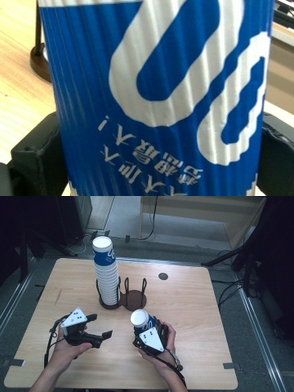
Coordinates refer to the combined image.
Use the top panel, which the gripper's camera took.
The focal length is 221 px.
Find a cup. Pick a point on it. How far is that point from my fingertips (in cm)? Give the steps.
Where the fingertips would meet: at (156, 121), depth ~ 11.2 cm
Cup: at (158, 104), depth ~ 4.8 cm
Ahead = object depth - fingertip depth = 4.8 - 11.2 = -6.4 cm
Right of the fingertips ~ -0.5 cm
Down from the fingertips ~ -0.7 cm
Straight-line distance = sqrt(ahead**2 + right**2 + down**2) = sqrt((-6.4)**2 + (-0.5)**2 + (-0.7)**2) = 6.5 cm
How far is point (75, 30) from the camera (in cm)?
4.6
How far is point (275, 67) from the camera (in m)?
1.36
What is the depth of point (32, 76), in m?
0.25
